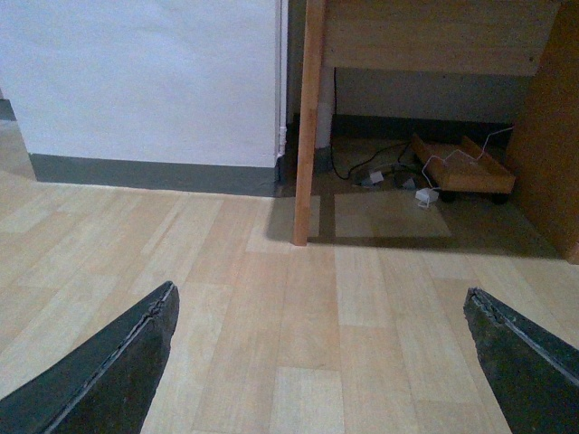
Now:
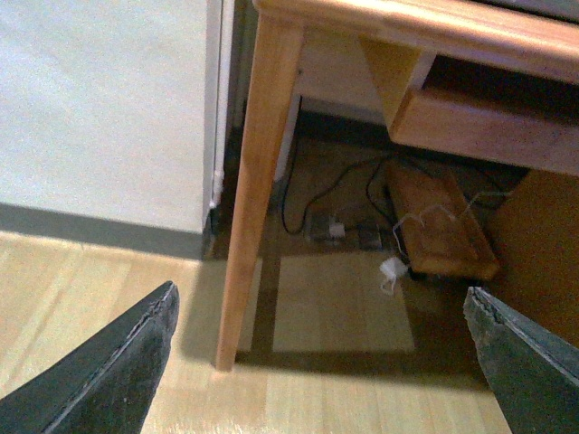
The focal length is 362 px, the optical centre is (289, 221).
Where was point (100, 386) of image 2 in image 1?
on the gripper
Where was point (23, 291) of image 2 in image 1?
hidden
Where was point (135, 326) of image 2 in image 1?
on the gripper
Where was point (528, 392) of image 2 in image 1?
on the gripper
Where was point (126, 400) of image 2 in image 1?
on the gripper
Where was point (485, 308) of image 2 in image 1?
on the gripper
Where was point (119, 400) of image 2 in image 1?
on the gripper
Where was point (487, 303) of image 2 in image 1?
on the gripper
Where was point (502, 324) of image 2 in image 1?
on the gripper
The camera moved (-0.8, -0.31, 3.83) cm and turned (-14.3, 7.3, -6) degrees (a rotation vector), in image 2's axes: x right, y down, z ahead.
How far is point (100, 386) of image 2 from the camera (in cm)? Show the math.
In image 1: it moves with the camera, so can't triangulate
Depth by eye ≈ 6.6 cm
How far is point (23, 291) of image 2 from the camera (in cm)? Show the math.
In image 1: hidden, so can't triangulate
Depth by eye ≈ 82.2 cm
